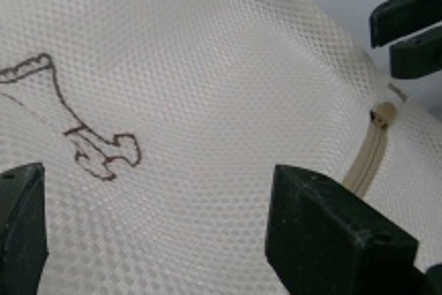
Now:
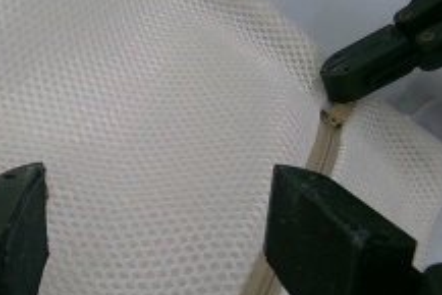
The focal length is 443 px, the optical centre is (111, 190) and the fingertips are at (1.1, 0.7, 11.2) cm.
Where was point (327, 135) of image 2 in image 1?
[376, 133]
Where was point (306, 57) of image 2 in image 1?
[359, 64]
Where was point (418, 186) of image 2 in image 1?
out of view
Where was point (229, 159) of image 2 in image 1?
[290, 146]
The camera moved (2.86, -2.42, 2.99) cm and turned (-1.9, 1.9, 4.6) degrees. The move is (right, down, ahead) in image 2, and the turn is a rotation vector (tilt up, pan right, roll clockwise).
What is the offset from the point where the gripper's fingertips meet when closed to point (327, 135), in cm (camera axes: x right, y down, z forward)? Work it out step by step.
Match in image 1: (376, 133)
Lens distortion: small
Corrected for the turn = (376, 133) rotated by (1.9, -1.9, -4.6) degrees = (352, 99)
Shift in y = 99 - 135 = -36 px
Pixels from centre = 99 - 190 = -91 px
Depth = (focal length * move down - pixels from centre * move ahead) / shift = (443 * (-2.42) - (-91) * 2.99) / (-36) = (-1072.06 - (-272.09)) / (-36) = -799.97 / (-36) = 22.2 cm
Right of the camera = (x - centre x) * depth / focal length = (327 - 111) * 22.2 / 443 = 10.8 cm
Down from the camera = (y - centre y) * depth / focal length = (135 - 190) * 22.2 / 443 = -2.8 cm
From the fingertips = (right, down, depth) - fingertips = (10.8, -2.8, 22.2) - (1.1, 0.7, 11.2) = (9.7, -3.5, 11.0) cm
If I closed now, would that point be between the fingertips? no
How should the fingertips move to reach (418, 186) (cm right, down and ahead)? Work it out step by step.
Match in image 1: out of view, so can't triangulate
Depth: about 23.2 cm
Right of the camera: about 16.3 cm
Down from the camera: about -0.2 cm
From the fingertips = (right, down, depth) - fingertips = (16.3, -0.2, 23.2) - (1.1, 0.7, 11.2) = (15.2, -0.9, 12.0) cm
If I closed now, would that point be between the fingertips? no
